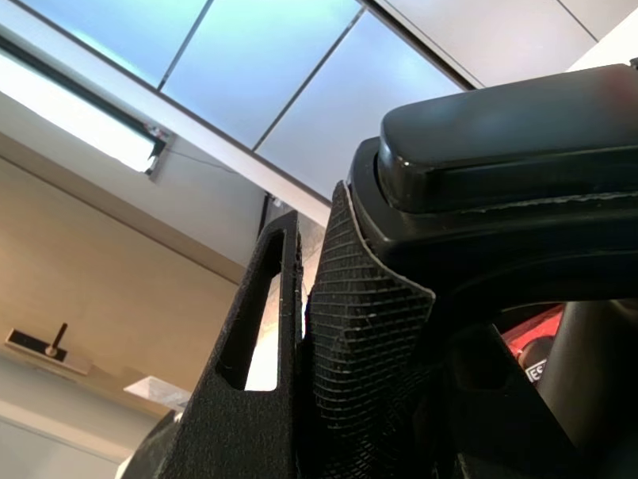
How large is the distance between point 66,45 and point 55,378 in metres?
1.458

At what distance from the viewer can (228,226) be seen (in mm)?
3889

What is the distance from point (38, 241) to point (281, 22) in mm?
1773

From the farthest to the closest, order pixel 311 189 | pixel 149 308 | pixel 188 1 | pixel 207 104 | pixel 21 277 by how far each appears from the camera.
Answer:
1. pixel 149 308
2. pixel 21 277
3. pixel 311 189
4. pixel 207 104
5. pixel 188 1

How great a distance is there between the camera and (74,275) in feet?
8.410

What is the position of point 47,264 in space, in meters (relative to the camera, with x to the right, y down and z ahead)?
(-1.349, 0.125, 2.501)

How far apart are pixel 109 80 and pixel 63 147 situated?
1722 mm

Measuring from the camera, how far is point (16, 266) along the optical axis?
7.820ft

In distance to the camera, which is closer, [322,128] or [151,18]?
[151,18]

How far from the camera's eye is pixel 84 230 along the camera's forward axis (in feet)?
9.124

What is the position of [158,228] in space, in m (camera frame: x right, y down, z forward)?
(-0.996, -0.064, 3.155)

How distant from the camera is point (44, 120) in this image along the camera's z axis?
3.154 m

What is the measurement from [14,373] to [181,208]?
5.781 ft

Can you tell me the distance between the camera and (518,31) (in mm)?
1640

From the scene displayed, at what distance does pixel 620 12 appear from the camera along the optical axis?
159.8 centimetres

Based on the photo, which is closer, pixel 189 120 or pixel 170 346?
pixel 189 120

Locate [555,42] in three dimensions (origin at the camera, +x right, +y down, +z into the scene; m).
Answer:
(0.751, -0.624, 1.664)

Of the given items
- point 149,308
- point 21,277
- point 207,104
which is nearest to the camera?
point 207,104

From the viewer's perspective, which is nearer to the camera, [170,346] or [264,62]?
[264,62]

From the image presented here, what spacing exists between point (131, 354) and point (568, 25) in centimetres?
227.9

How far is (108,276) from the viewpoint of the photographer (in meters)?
2.695

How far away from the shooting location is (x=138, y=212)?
3.140 m

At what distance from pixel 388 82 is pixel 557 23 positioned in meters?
0.540
